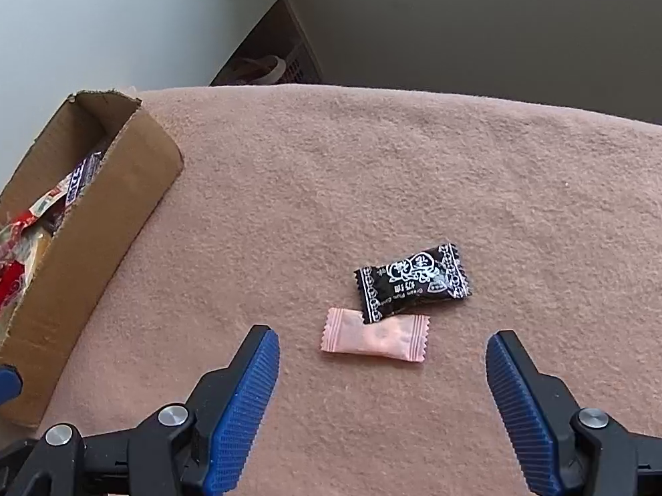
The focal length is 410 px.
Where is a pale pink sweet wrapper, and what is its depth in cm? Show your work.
Location: (401, 337)
Edges: (324, 328), (427, 339)
Span in pixels = sqrt((427 - 324)^2 + (339 - 328)^2) = 104 px
True span: about 4.8 cm
Depth = focal length * true span / span in pixels = 410 * 4.8 / 104 = 18.9 cm
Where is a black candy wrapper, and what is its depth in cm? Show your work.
Location: (430, 276)
Edges: (360, 296), (462, 268)
Span in pixels = sqrt((462 - 360)^2 + (296 - 268)^2) = 106 px
True span: about 4.9 cm
Depth = focal length * true span / span in pixels = 410 * 4.9 / 106 = 19.0 cm
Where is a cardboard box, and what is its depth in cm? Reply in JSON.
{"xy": [141, 165], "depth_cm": 24.1}
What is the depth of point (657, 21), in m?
0.461
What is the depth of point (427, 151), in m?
0.226
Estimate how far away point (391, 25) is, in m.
0.675
